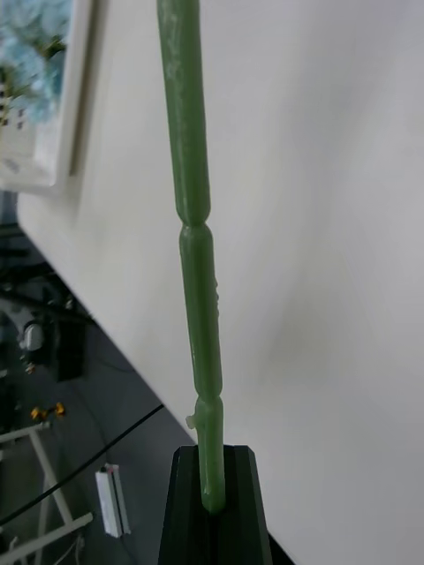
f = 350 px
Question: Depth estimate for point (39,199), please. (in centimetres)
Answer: Roughly 78.2 cm.

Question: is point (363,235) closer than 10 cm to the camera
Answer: no

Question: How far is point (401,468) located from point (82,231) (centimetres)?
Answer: Looks like 55.3 cm.

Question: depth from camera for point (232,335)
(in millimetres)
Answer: Estimated at 339 mm.

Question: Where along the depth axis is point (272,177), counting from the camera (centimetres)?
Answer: 29.5 cm or so.

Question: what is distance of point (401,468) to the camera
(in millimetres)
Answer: 227 mm or so.

